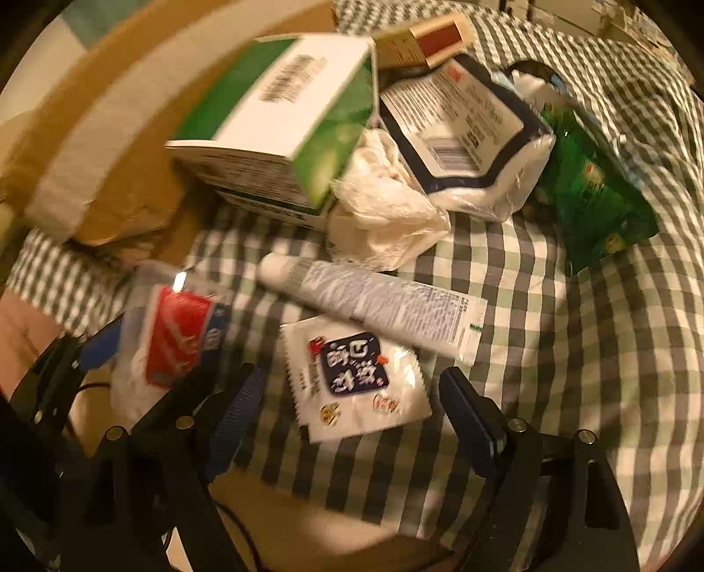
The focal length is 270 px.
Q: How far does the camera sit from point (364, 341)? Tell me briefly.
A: About 12.6 centimetres.
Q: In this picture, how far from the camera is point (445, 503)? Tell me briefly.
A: Approximately 9.9 centimetres.
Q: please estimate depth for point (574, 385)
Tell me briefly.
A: Approximately 8.4 centimetres.
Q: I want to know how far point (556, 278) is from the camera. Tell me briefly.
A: About 12.0 centimetres.
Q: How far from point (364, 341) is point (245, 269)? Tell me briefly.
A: About 8.3 centimetres, straight-line.
